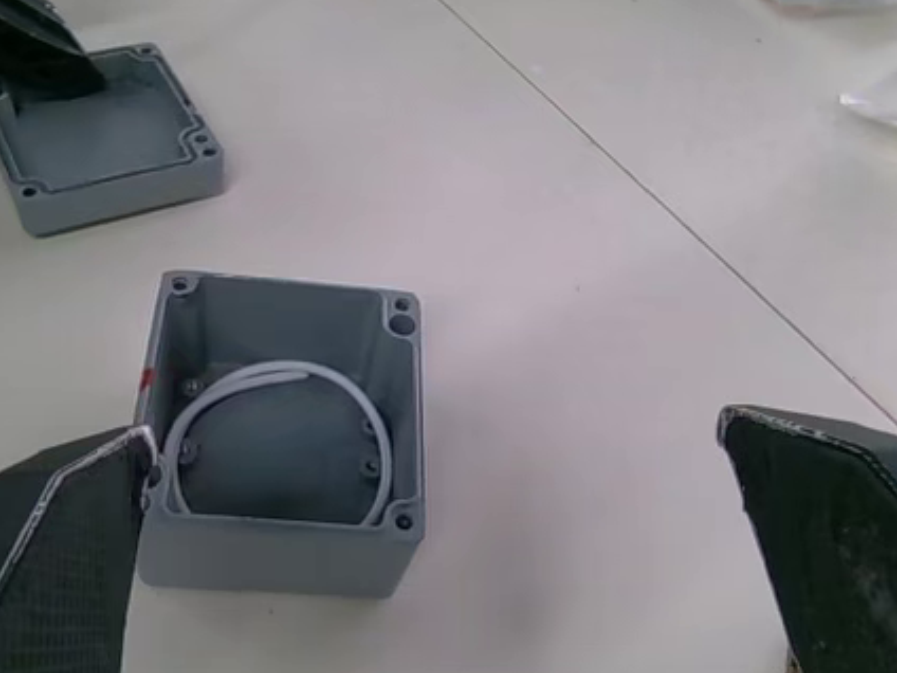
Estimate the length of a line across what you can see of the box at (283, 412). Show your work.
Real span ≈ 8.1 cm
Endpoints: (274, 590), (291, 282)
Span in pixels = √((291 − 274)² + (590 − 282)²) = 308 px
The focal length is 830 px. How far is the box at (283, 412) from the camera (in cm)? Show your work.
Depth = focal length × real span / span in pixels = 830 × 8.1 / 308 = 21.8 cm
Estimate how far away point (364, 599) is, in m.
0.221
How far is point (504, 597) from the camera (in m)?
0.223
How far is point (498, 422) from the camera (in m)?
0.252
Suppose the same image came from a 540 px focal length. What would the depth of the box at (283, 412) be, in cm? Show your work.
Depth = focal length × real span / span in pixels = 540 × 8.1 / 308 = 14.2 cm
